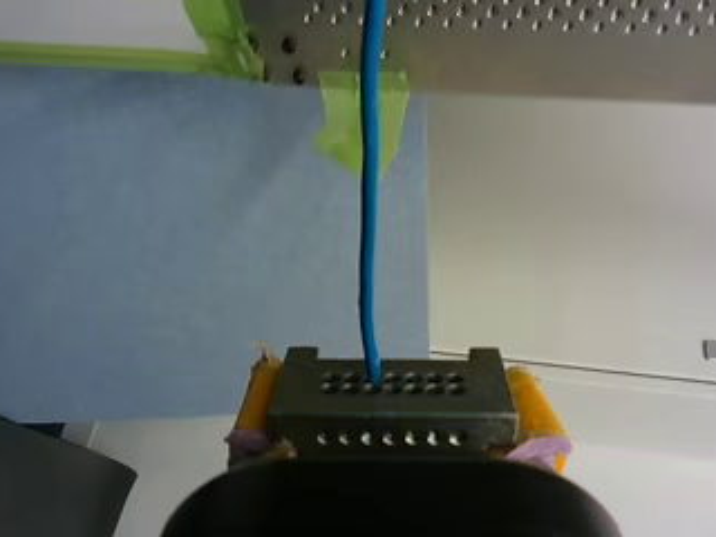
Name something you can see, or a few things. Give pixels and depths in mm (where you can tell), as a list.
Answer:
- blue cloth (130, 224): 771 mm
- black rectangular connector block (390, 430)

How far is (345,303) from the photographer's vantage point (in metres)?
0.82

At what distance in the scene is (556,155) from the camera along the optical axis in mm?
854

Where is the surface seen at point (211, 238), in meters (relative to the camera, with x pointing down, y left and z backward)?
(-0.034, 0.167, -0.780)

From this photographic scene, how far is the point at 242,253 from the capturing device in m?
0.79

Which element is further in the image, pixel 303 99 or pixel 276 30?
pixel 303 99

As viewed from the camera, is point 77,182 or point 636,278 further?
point 636,278

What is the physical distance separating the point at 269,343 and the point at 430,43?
482 millimetres

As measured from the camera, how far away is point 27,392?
2.980 feet

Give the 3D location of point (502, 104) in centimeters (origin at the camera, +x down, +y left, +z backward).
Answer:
(-20.1, -17.7, -82.5)

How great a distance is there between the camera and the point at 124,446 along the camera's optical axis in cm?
110.5

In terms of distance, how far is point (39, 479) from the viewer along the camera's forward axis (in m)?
0.95

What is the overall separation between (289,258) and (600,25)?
446mm

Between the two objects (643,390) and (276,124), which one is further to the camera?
(643,390)

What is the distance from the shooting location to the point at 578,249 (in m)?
0.90

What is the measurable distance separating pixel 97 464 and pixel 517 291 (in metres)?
0.67

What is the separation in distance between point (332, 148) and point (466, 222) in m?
0.41

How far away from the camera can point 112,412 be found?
928 millimetres
